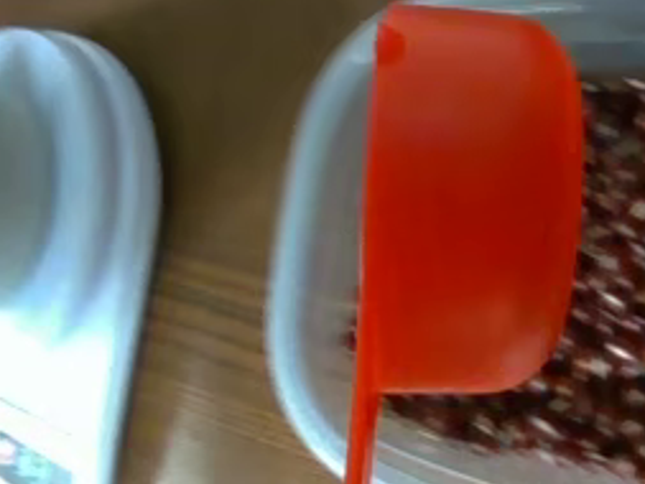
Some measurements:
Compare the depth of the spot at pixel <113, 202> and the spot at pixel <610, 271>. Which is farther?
the spot at pixel <113, 202>
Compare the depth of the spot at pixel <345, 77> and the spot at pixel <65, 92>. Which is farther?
the spot at pixel <65, 92>
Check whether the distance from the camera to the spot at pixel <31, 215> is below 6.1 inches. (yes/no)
no
